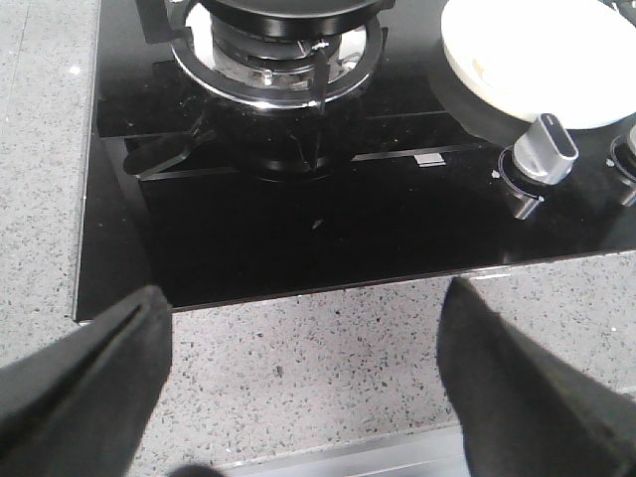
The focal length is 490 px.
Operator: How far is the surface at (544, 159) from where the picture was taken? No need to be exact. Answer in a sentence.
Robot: I'd say 33 cm.
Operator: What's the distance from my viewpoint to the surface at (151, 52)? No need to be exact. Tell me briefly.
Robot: 40 cm or so.
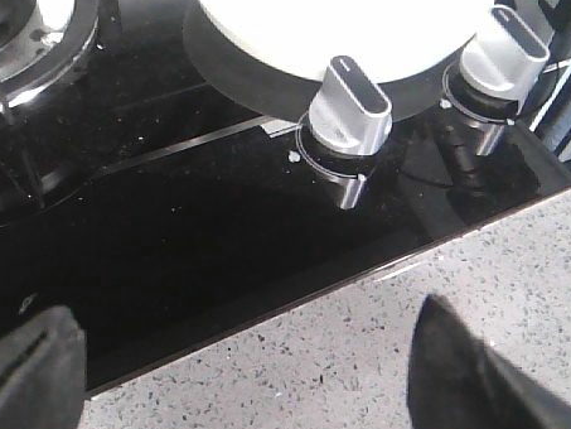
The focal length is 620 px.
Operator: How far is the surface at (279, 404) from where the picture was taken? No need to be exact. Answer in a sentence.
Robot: I'd say 24 cm.
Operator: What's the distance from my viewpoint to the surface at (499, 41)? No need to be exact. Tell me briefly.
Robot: 32 cm or so.
